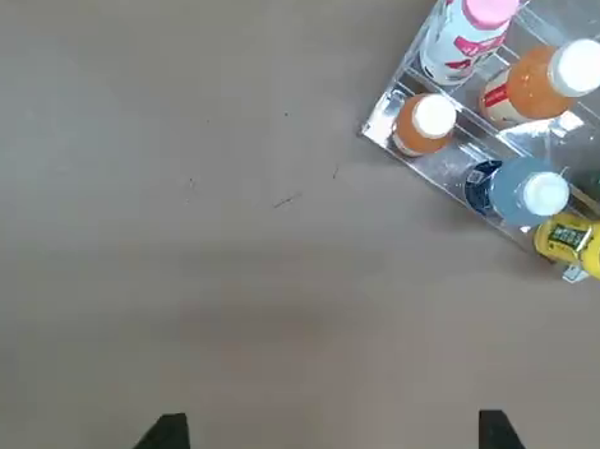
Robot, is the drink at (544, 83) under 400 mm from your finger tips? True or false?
true
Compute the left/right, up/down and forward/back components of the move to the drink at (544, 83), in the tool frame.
right: 148 mm; up: 151 mm; forward: 251 mm
